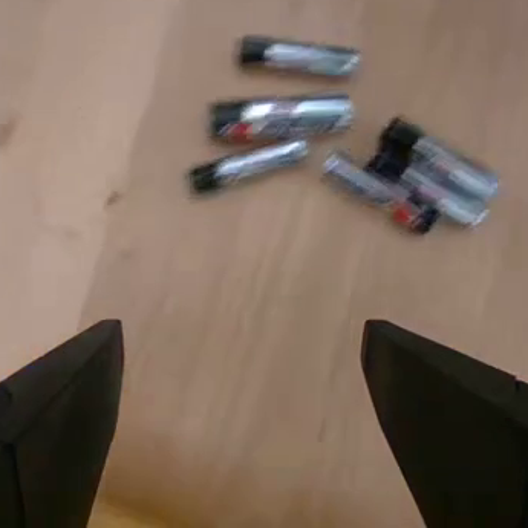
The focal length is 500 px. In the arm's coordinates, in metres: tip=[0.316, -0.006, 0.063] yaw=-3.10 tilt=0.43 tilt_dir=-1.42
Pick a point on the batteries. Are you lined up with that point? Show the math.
Batteries: pixel (334, 123)
Where the gripper would land: (246, 325)
Offset right in the picture ≈ 0.031 m
Offset up in the picture ≈ 0.071 m
Picture right, in the arm's axes = (cos(yaw), sin(yaw)) = (cos(-3.10), sin(-3.10)) = (-0.999, -0.042)
Picture up, in the arm's axes = (-sin(yaw), cos(yaw)) = (0.042, -0.999)
Move = offset right · picture right + offset up · picture up = 0.031 · (-0.999, -0.042) + 0.071 · (0.042, -0.999) = (-0.028, -0.072) m
New position = tip + move = (0.316, -0.006) + (-0.028, -0.072) = (0.288, -0.078) m
Distance to move = √((-0.028)² + (-0.072)²) = 0.077 m
Lined up (within 0.02 m)? 0.077 ≥ 0.02, so no
